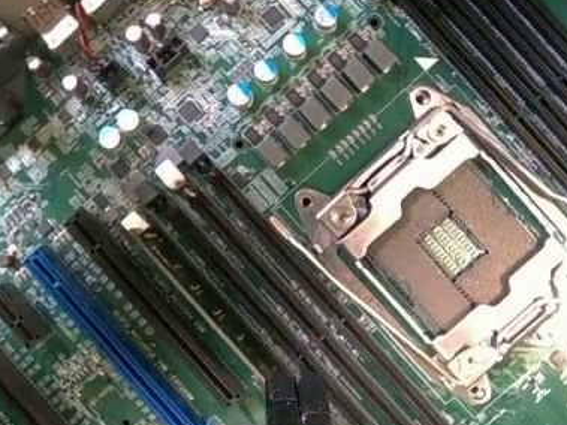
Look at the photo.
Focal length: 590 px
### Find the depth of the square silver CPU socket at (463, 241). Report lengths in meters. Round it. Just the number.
0.22

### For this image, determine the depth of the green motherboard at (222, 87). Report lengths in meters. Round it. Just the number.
0.22

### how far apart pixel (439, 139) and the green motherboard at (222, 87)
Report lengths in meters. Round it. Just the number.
0.08

